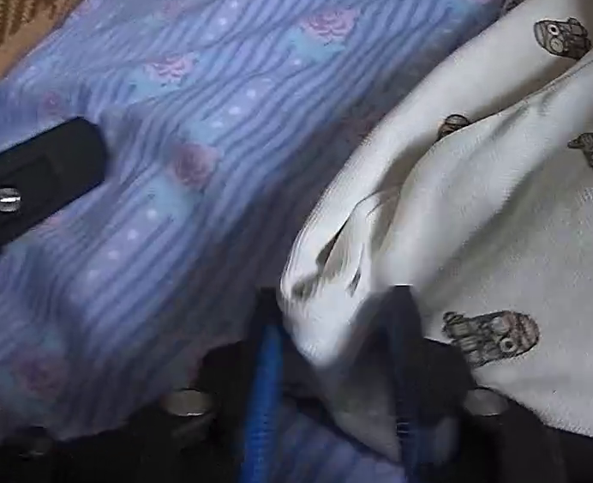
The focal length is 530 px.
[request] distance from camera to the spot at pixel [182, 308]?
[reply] 5.9 in.
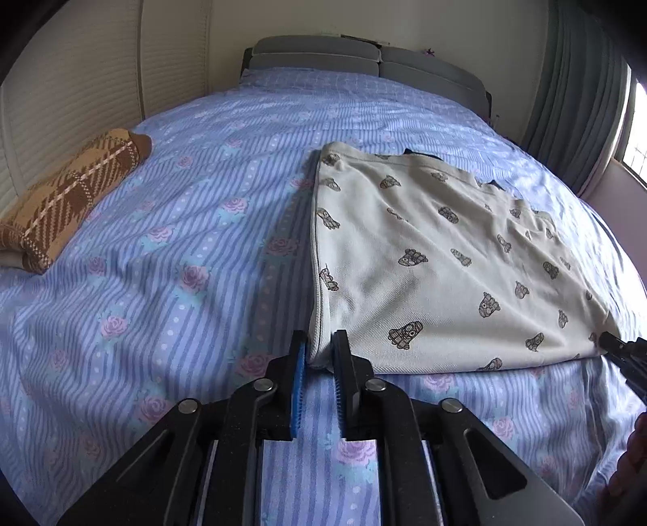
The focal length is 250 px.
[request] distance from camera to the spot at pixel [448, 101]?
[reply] 42.8 in.
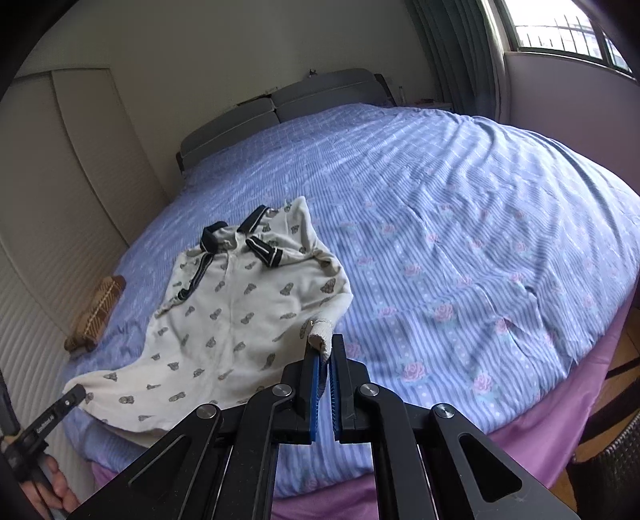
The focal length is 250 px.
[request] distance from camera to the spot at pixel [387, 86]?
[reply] 68.9 in.
